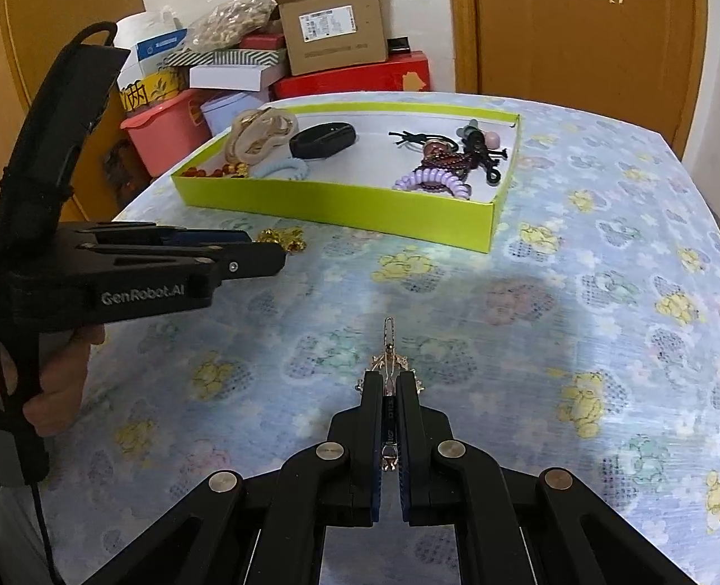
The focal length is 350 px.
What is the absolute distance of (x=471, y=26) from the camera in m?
0.701

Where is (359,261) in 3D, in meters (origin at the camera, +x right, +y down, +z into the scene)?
(0.000, -0.017, 0.193)

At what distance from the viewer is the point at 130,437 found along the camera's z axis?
138mm

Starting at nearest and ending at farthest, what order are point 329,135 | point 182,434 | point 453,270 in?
point 182,434 < point 453,270 < point 329,135

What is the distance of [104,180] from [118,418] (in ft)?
2.876

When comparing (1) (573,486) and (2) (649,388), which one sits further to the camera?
(2) (649,388)

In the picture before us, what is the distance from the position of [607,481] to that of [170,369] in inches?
8.33

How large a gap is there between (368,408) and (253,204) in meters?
0.196

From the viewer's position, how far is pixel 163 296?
0.108m

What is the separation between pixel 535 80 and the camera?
0.768m

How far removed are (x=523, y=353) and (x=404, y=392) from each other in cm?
6.7

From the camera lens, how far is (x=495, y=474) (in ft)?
0.211

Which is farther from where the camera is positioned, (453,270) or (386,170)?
(386,170)

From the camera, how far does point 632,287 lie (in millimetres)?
146

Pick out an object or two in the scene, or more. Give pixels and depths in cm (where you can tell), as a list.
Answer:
- pink bin (165,134): 74.4 cm
- floral cloth (612,312): 13.9 cm
- rose-gold hair clip (389,346): 14.5 cm
- wooden door (582,5)

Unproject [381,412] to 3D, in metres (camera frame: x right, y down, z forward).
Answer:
(0.006, 0.035, 0.097)

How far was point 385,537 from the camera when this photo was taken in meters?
0.098

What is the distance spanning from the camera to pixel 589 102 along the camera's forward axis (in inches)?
30.38
